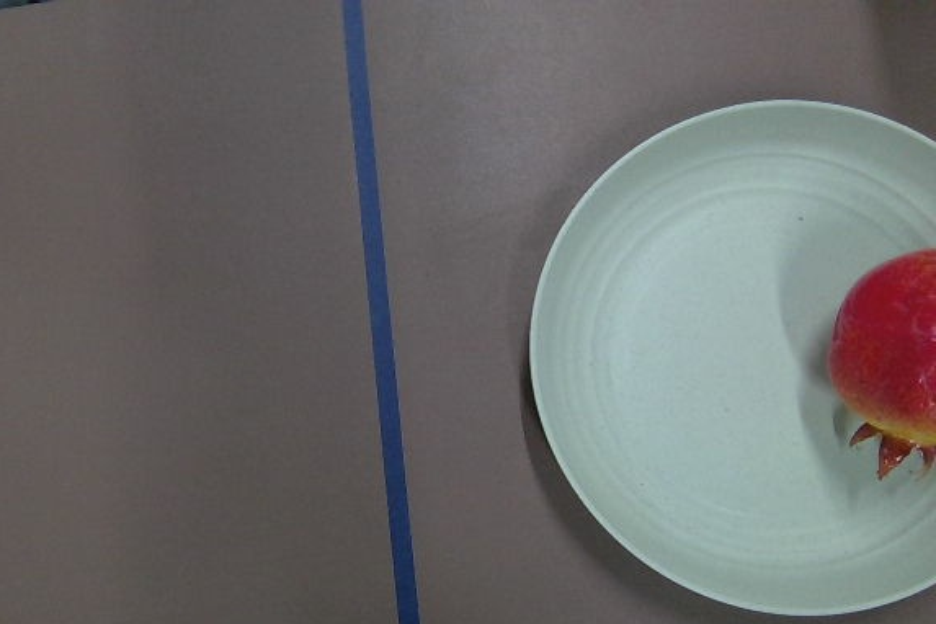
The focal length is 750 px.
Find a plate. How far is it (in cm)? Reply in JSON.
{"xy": [701, 268], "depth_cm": 36.4}
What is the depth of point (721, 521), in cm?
34.9
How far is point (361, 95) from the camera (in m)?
0.389
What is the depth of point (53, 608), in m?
0.377
